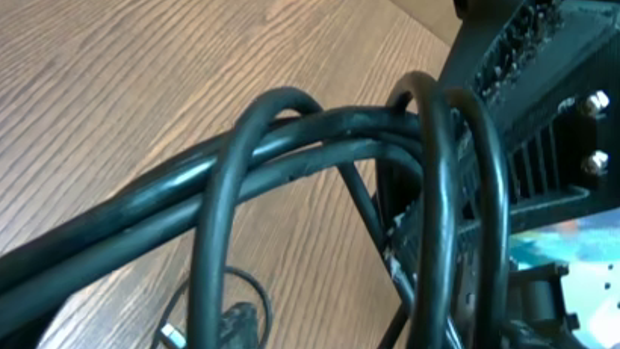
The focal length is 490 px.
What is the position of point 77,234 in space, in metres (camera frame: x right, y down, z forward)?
(-0.030, 0.008, 0.071)

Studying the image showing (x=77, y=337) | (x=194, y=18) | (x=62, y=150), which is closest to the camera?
(x=77, y=337)

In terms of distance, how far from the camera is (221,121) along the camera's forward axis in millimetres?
553

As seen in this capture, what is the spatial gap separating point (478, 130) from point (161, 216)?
56 millimetres

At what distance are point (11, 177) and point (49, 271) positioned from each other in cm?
41.4

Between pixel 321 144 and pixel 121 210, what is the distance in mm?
32

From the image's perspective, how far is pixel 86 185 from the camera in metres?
0.455

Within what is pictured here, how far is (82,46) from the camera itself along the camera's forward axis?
52.3 cm

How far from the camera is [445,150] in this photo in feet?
0.228

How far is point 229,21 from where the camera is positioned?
638 mm

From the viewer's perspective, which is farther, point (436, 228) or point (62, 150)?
point (62, 150)

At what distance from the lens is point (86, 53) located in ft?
1.712

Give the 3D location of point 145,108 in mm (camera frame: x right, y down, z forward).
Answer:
(-162, -68, 520)

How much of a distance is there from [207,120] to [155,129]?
0.058 metres

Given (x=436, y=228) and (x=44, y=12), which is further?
(x=44, y=12)

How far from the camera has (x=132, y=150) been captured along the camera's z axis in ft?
1.607

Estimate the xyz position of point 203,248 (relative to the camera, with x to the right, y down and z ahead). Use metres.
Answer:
(-0.013, 0.009, 0.065)

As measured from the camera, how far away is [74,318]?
0.399 metres

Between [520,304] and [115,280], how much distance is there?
34.1 cm

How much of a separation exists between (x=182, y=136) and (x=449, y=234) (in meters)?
0.483

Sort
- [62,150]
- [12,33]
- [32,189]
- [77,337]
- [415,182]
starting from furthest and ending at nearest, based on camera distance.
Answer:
1. [12,33]
2. [62,150]
3. [32,189]
4. [77,337]
5. [415,182]

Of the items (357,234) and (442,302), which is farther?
(357,234)

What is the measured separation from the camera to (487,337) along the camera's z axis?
8.2cm
